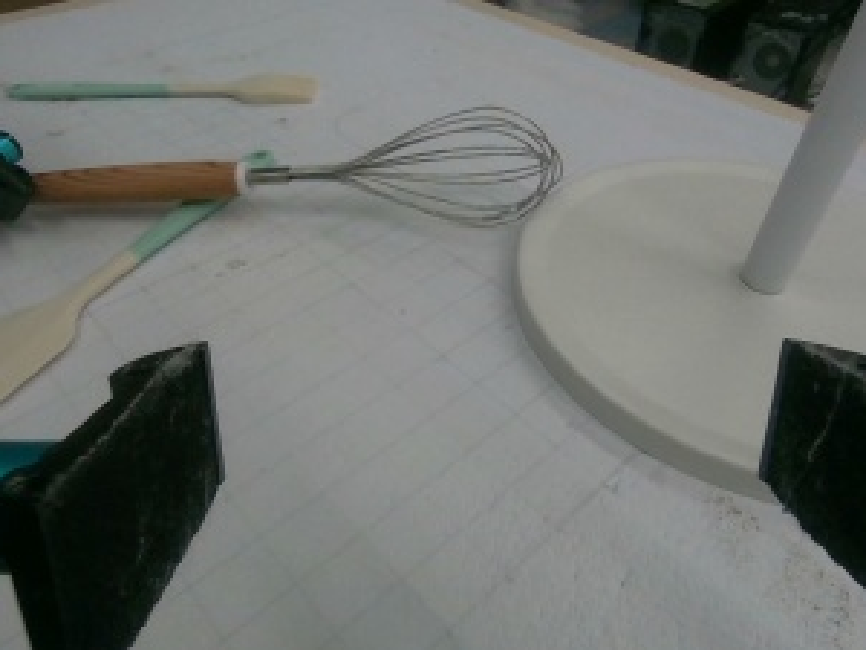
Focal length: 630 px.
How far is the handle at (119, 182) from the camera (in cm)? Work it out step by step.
Real span ≈ 9.9 cm
Endpoints: (36, 182), (243, 182)
Apparent span = 243 − 36 = 207 px
Distance = focal length × real span / apparent span = 630 × 9.9 / 207 = 30.1 cm
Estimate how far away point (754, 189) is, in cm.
31.5
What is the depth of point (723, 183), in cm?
32.0
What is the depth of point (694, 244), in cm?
28.3
